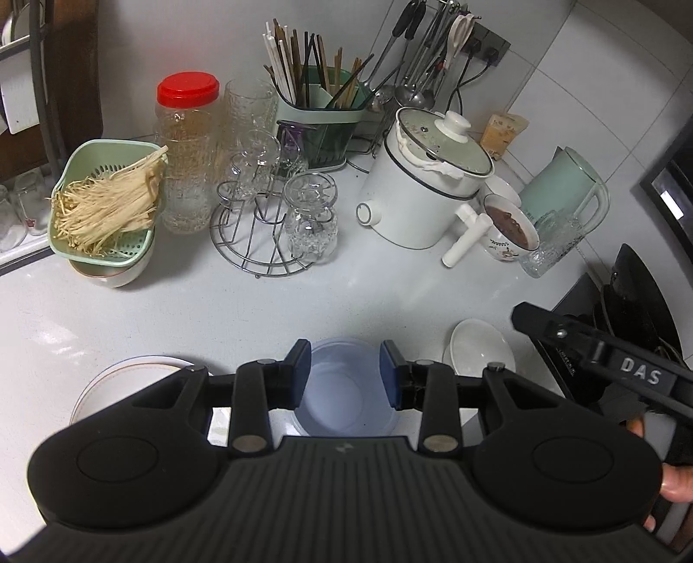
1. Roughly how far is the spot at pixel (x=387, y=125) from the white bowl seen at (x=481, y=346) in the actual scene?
19.8 in
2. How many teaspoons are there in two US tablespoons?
Two US tablespoons equal six teaspoons.
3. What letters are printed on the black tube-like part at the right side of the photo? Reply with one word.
DAS
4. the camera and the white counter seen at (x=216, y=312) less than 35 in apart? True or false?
true
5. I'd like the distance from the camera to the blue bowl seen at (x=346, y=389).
14.4 in
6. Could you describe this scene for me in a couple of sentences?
This is a kitchen counter seen from above, with a black gripper in the foreground. Along the back are a lidded white pot, a jar with a red lid, glasses on a wire rack, a holder full of chopsticks and a green basket of pale noodle-like strands. Several dishes sit closer to the gripper, and part of someone's hand shows at the right edge.
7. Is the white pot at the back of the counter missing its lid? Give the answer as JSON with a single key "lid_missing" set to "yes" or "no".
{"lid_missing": "no"}
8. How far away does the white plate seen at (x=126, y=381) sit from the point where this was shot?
10.1 in
